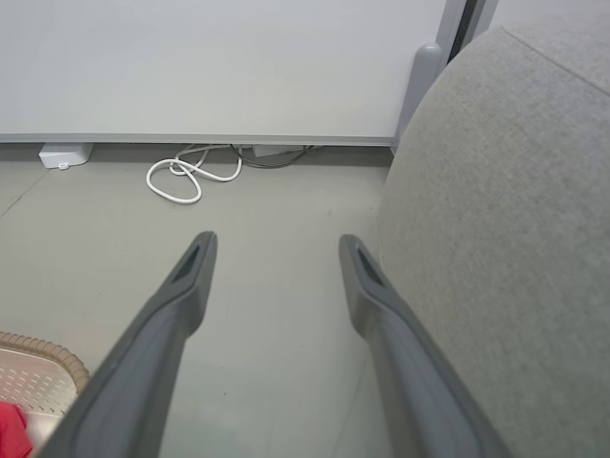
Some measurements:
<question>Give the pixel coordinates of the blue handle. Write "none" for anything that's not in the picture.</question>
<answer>none</answer>
<question>Which sits further from the lens, the spot at <546, 424> or the grey seat seen at <543, 223>? Tell me briefly. Write "none" for anything that's not in the picture.</question>
<answer>I think the grey seat seen at <543, 223>.</answer>
